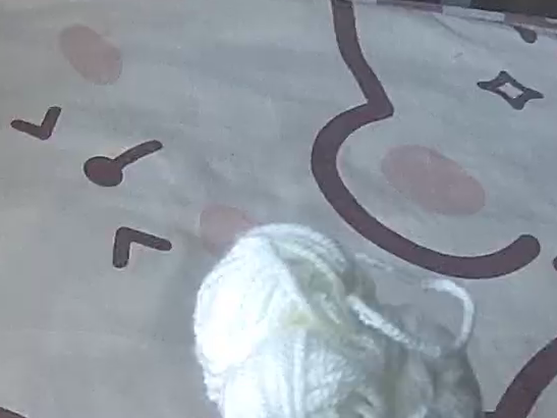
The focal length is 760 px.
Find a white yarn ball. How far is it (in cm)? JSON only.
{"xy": [341, 388], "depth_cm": 13.0}
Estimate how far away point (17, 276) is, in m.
0.28
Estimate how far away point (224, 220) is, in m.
0.32
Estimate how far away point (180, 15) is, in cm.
38.2
